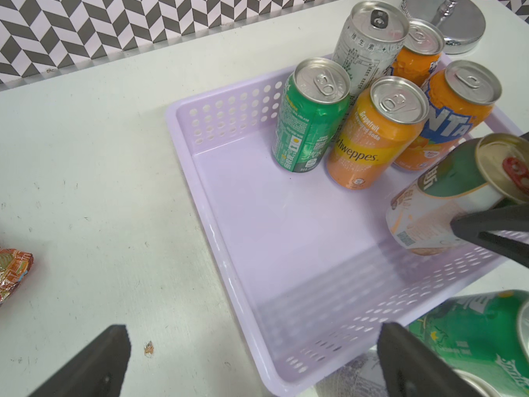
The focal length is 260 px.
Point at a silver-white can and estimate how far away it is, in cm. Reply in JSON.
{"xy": [366, 41], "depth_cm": 23.3}
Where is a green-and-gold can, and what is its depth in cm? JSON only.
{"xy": [467, 195], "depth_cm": 19.0}
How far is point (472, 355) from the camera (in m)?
0.193
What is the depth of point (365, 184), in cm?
31.1
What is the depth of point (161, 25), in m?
0.426
